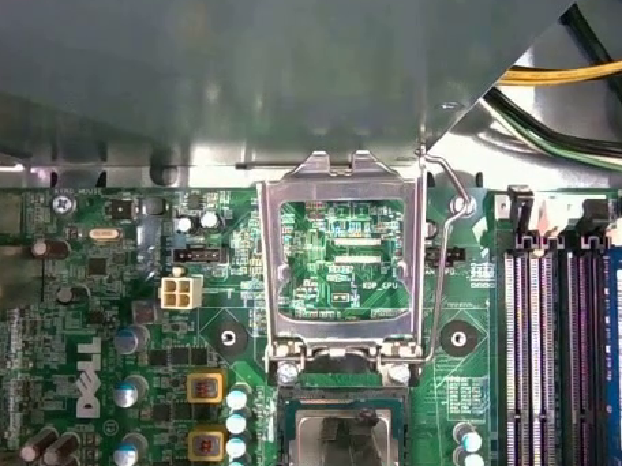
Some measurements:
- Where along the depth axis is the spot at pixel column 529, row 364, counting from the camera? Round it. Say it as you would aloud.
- Seventeen centimetres.
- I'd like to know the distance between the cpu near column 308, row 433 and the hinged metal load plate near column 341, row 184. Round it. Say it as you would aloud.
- Eight centimetres.
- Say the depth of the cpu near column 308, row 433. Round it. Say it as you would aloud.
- Seventeen centimetres.
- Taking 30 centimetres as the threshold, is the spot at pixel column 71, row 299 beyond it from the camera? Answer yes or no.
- No.
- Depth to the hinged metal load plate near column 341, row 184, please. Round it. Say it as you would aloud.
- Sixteen centimetres.
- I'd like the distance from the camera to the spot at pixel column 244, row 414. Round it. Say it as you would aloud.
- Seventeen centimetres.
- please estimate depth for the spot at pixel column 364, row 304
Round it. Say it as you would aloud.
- Eighteen centimetres.
